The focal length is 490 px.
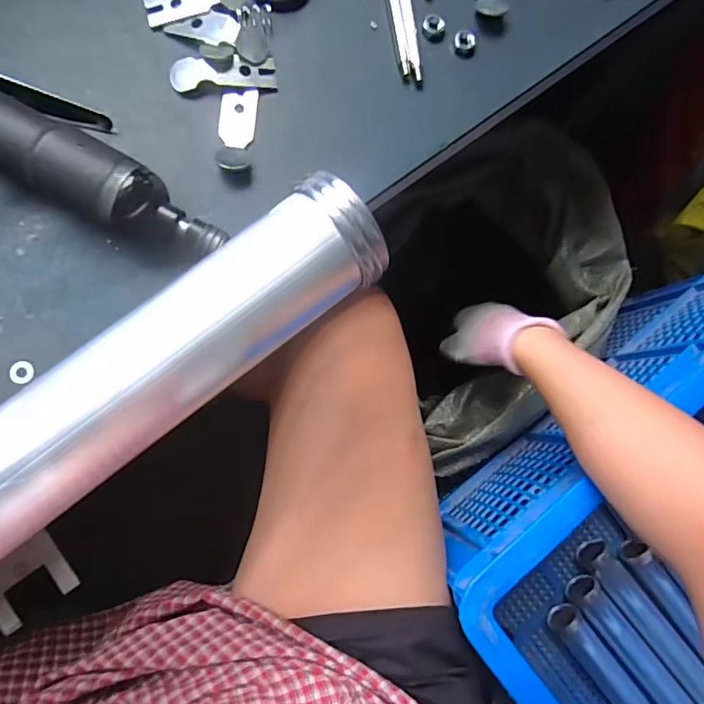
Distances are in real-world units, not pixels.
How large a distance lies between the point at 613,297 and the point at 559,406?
277 millimetres

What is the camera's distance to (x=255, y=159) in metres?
0.297

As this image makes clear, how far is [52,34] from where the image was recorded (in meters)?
0.284

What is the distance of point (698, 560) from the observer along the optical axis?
11.59 inches

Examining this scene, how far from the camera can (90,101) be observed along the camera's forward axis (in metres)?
0.283

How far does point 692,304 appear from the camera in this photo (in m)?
0.628

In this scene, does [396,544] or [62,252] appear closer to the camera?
[62,252]

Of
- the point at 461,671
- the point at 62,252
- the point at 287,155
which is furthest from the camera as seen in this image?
the point at 461,671

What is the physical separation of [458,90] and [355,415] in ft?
0.762

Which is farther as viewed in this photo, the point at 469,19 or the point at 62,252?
the point at 469,19

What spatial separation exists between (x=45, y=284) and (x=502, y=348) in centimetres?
35.0

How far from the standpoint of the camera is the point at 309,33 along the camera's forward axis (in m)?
0.313

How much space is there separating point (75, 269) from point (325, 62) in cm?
20.1

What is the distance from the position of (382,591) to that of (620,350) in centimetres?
45.8

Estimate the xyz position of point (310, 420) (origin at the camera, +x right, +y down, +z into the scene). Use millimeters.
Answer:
(-33, 54, 373)

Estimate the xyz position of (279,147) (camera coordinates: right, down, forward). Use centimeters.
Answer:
(-4.6, -12.6, 30.2)

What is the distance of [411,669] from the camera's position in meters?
0.366

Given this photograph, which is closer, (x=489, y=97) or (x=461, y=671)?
(x=489, y=97)

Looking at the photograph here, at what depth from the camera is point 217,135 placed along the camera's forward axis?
29.4 cm

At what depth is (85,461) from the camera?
201mm

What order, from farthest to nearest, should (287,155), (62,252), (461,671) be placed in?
(461,671) > (287,155) > (62,252)

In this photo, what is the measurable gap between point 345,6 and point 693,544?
0.396 meters

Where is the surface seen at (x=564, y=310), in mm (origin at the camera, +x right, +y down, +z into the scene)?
(255, -49, 604)
